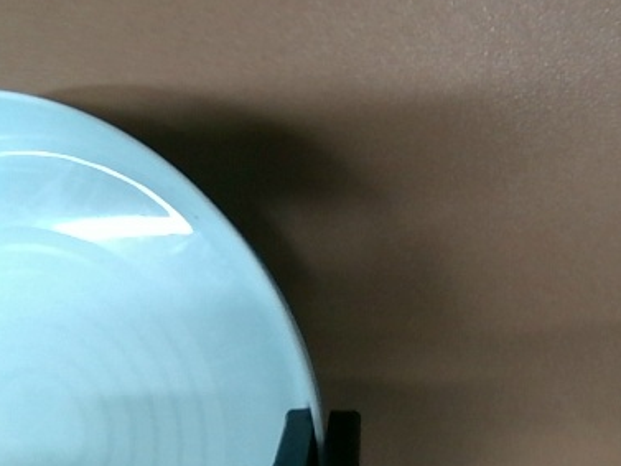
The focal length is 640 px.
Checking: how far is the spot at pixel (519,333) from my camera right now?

6.8 inches

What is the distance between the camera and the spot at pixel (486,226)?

6.7 inches

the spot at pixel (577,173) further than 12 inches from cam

No

